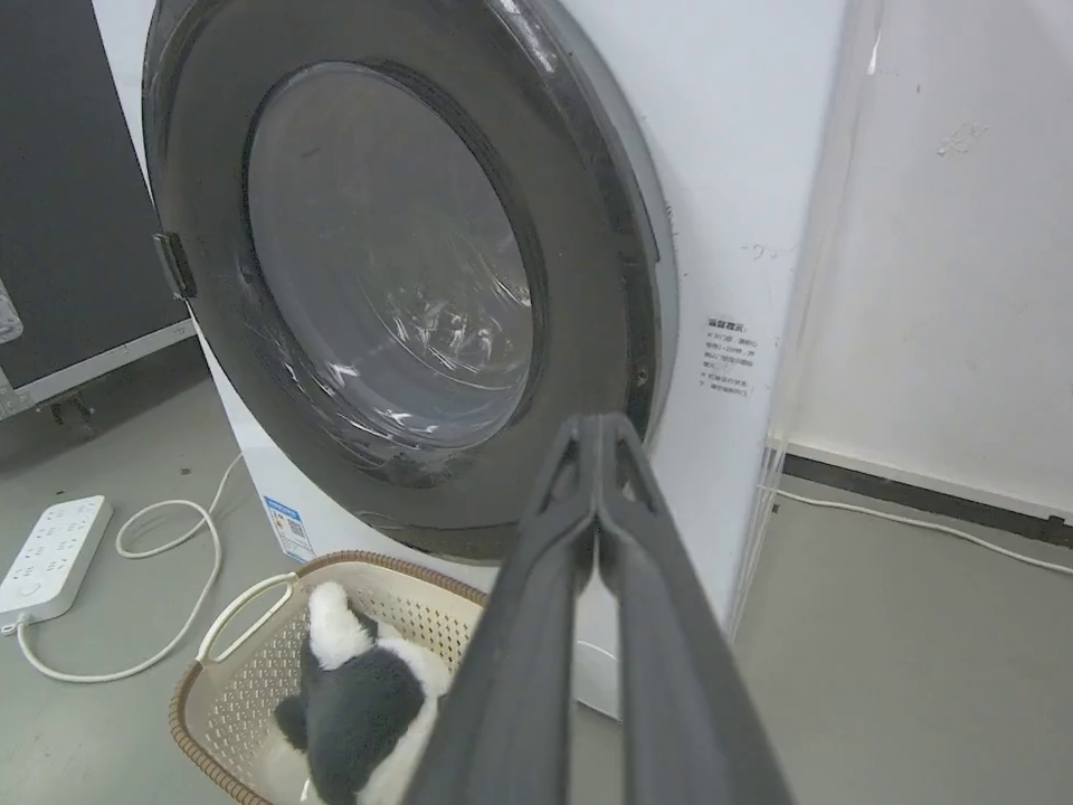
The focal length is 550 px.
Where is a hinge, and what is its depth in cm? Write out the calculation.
Pixel: (167, 242)
Edges: (164, 232), (187, 299)
Size in pixels = √((187 − 164)² + (299 − 232)²) = 71 px
Physical size ≈ 6.2 cm
Depth = focal length × physical size / size in pixels = 550 × 6.2 / 71 = 48.0 cm
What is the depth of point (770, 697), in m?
0.626
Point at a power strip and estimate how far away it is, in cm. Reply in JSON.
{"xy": [43, 579], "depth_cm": 74.3}
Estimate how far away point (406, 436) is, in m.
0.499
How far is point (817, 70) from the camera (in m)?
0.243
